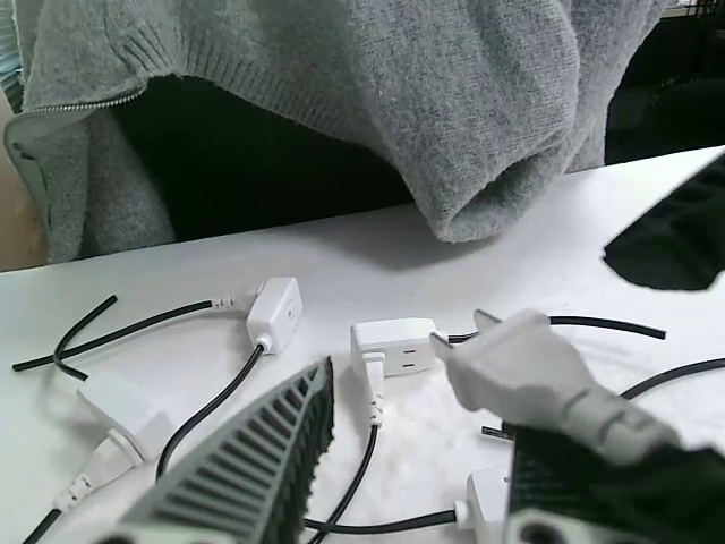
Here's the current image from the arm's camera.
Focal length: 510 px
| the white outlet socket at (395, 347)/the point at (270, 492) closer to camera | The point at (270, 492). |
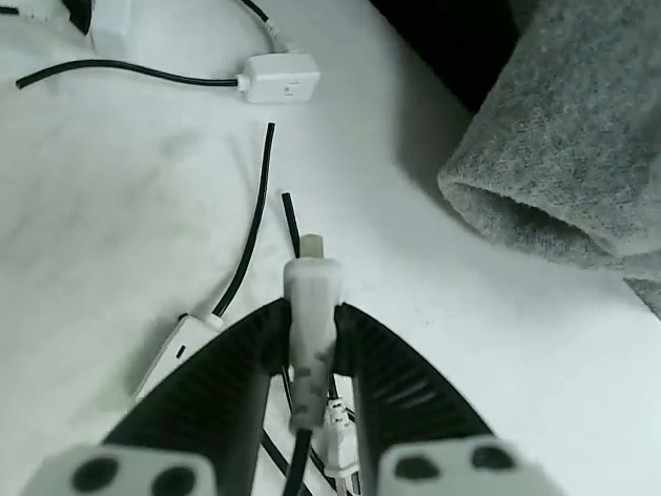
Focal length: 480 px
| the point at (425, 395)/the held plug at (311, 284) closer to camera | The point at (425, 395). |
